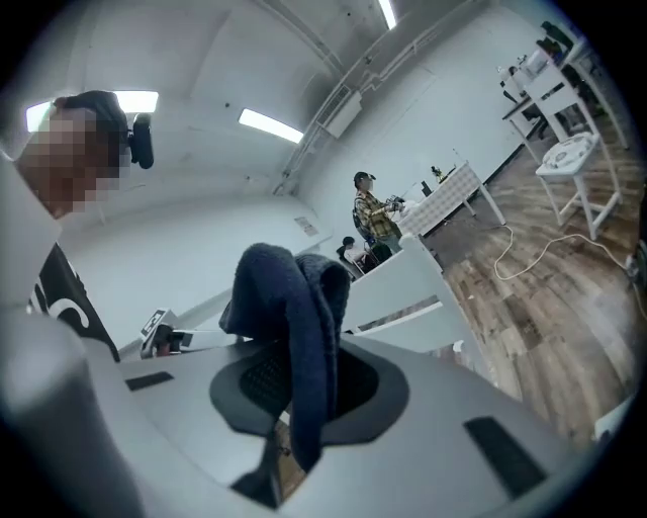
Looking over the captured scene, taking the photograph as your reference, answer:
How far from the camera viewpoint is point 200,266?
1.585 meters

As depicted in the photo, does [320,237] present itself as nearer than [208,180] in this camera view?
No

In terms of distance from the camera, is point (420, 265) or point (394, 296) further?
point (394, 296)

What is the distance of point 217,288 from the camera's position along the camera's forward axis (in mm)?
1582

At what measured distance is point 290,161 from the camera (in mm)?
2809

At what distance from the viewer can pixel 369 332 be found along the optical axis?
332 mm

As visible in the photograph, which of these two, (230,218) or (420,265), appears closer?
(420,265)

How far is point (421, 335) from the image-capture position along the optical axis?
0.244 metres

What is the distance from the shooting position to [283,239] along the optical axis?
106.87 inches

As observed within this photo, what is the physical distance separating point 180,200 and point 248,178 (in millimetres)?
1173

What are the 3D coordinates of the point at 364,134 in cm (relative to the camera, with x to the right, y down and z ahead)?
(95.6, -256.4, 260.8)

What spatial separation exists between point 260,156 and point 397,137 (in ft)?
8.719

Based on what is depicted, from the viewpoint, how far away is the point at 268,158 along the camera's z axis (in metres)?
2.573

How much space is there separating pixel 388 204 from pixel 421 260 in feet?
5.415

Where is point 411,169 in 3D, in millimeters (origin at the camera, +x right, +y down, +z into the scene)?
(1795, -1688, 2436)

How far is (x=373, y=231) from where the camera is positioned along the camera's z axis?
1.793 metres

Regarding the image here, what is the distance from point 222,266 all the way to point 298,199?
108.12 inches

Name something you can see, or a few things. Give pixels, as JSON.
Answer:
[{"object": "cloth", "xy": [298, 303]}]
